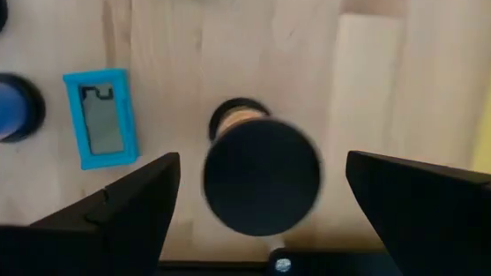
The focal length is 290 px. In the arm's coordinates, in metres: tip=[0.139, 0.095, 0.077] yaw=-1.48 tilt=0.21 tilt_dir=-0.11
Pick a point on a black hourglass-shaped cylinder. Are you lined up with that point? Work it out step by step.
Black hourglass-shaped cylinder: pixel (259, 170)
Where the gripper would land: (269, 166)
Gap right in the image: about -0.005 m
Gap up in the image: about 0.002 m
Image right, in the arm's axes = (cos(yaw), sin(yaw)) = (cos(-1.48), sin(-1.48)) = (0.091, -0.996)
Image up, in the arm's axes = (-sin(yaw), cos(yaw)) = (0.996, 0.091)
Move = gap right * image right + gap up * image up = -0.005 * (0.091, -0.996) + 0.002 * (0.996, 0.091) = (0.002, 0.005) m
Target = tip + move = (0.139, 0.095) + (0.002, 0.005) = (0.141, 0.100) m
Distance to move = sqrt(0.002^2 + 0.005^2) = 0.005 m
Lined up (within 0.02 m)? 0.005 < 0.02, so yes
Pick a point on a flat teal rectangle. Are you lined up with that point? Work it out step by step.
Flat teal rectangle: pixel (100, 119)
Where the gripper would land: (269, 166)
Gap right in the image: about -0.097 m
Gap up in the image: about 0.006 m
Image right, in the arm's axes = (cos(yaw), sin(yaw)) = (cos(-1.48), sin(-1.48)) = (0.091, -0.996)
Image up, in the arm's axes = (-sin(yaw), cos(yaw)) = (0.996, 0.091)
Move = gap right * image right + gap up * image up = -0.097 * (0.091, -0.996) + 0.006 * (0.996, 0.091) = (-0.003, 0.097) m
Target = tip + move = (0.139, 0.095) + (-0.003, 0.097) = (0.136, 0.192) m
Distance to move = sqrt((-0.003)^2 + 0.097^2) = 0.097 m
Lined up (within 0.02 m)? 0.097 >= 0.02, so no
